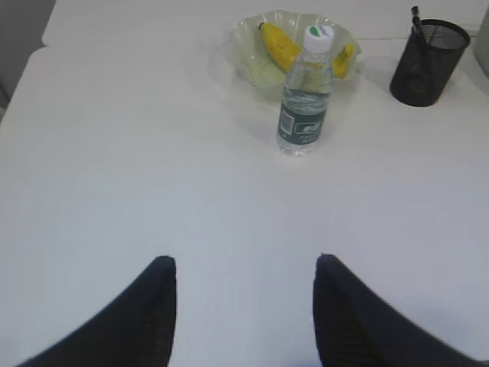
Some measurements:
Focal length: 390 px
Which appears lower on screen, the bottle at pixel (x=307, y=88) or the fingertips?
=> the fingertips
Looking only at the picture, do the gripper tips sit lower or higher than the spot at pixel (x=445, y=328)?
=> higher
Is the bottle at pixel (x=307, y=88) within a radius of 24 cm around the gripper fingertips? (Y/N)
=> N
